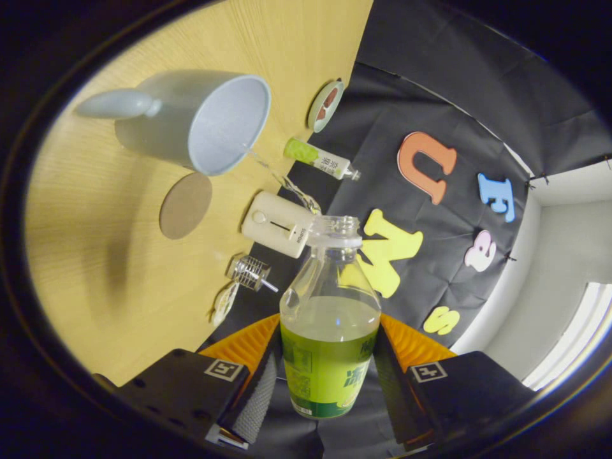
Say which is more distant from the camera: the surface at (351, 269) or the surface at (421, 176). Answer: the surface at (421, 176)
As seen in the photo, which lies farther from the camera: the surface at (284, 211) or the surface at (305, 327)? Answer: the surface at (284, 211)
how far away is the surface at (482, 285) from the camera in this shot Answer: approximately 81.1 cm
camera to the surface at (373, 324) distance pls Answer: approximately 10.2 cm
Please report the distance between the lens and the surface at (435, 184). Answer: approximately 75.2 cm
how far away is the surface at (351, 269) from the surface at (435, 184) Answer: approximately 87.1 cm
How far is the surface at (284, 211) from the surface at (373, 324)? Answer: approximately 42.0 cm
